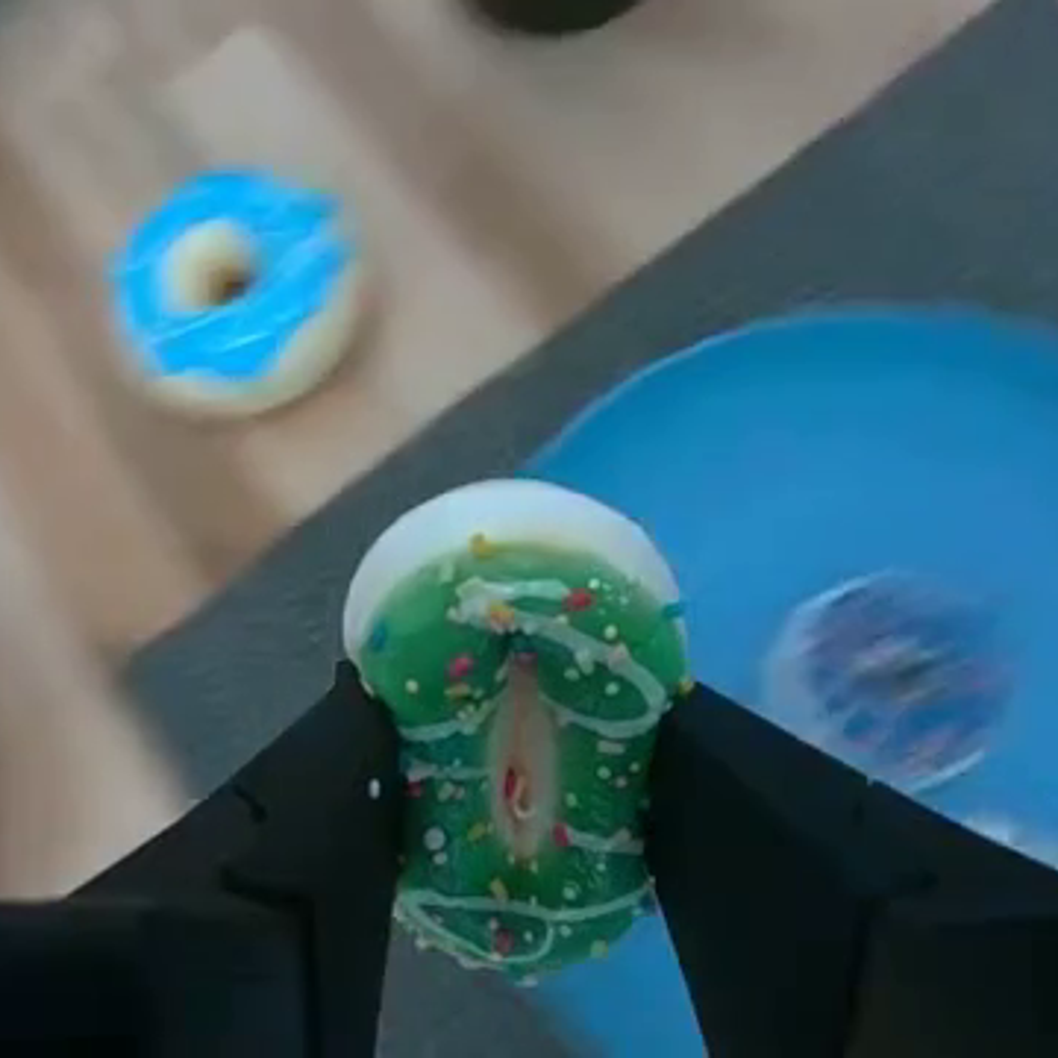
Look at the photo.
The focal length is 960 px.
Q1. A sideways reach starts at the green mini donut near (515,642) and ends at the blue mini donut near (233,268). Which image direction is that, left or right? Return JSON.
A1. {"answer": "left"}

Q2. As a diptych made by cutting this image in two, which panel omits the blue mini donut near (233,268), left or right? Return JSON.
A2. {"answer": "right"}

